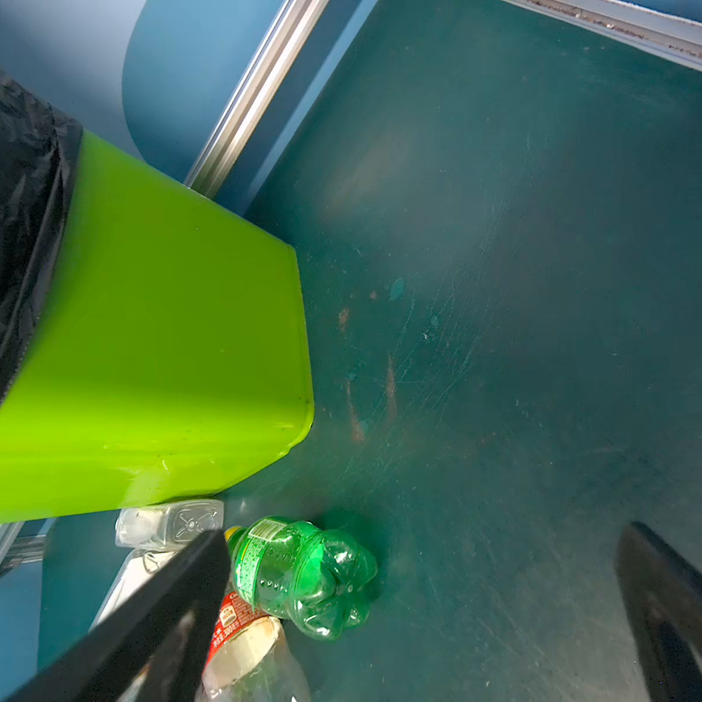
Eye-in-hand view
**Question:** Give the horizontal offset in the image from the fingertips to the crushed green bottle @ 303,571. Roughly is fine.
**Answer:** left: 3 inches

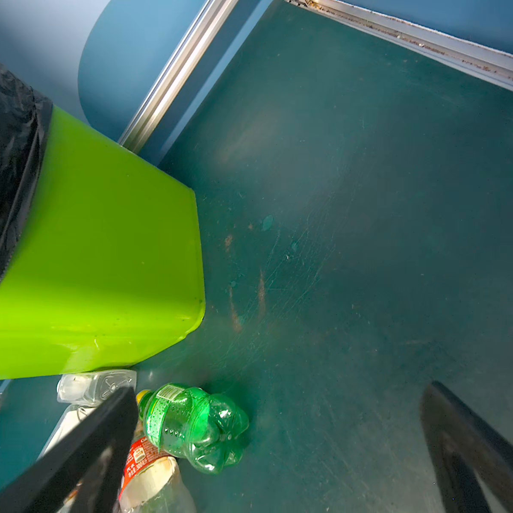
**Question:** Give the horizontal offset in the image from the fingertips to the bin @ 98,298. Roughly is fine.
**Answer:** left: 6 inches

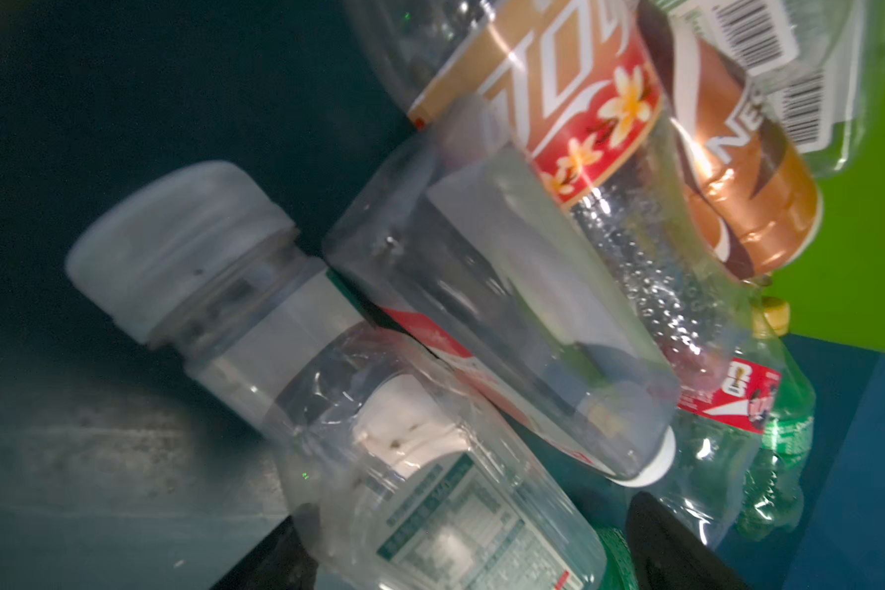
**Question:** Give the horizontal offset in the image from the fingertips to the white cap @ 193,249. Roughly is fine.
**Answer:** left: 2 inches

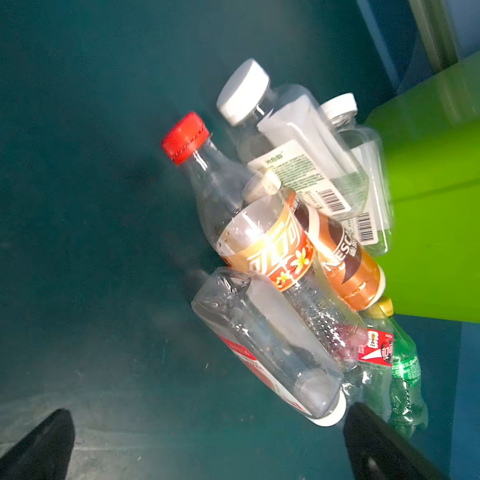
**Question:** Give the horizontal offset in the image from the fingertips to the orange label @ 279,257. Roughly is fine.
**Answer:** right: 2 inches

